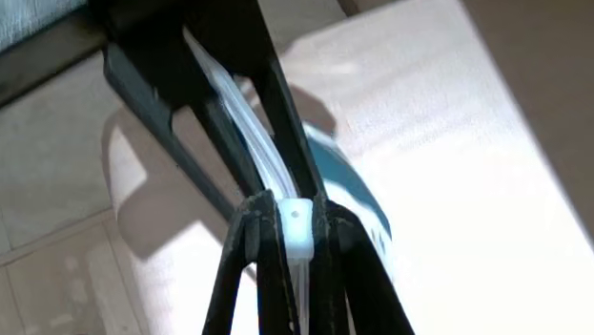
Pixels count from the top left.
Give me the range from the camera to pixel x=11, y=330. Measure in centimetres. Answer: 106.7 cm
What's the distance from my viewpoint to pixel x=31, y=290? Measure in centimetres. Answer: 109.3 cm
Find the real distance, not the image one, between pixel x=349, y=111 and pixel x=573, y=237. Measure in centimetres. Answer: 11.9 cm
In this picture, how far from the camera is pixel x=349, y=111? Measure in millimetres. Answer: 317 mm
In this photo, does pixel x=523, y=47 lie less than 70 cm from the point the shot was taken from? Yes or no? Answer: Yes
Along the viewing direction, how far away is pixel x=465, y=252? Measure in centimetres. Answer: 28.6 cm
